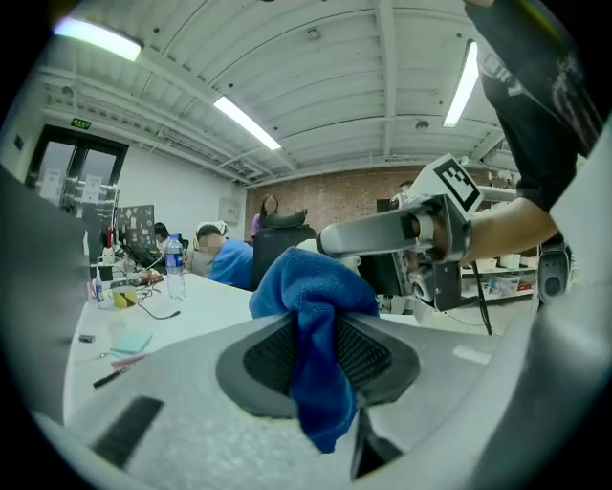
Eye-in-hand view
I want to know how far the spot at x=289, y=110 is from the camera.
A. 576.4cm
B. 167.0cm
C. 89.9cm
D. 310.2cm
B
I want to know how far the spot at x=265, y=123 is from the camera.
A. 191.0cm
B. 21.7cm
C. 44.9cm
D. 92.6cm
A
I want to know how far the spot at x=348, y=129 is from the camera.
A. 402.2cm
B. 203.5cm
B
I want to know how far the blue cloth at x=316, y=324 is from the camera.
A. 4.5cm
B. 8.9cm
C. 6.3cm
B
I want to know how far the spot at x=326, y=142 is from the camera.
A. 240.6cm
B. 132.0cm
A
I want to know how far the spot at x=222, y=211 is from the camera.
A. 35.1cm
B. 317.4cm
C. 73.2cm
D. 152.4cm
B
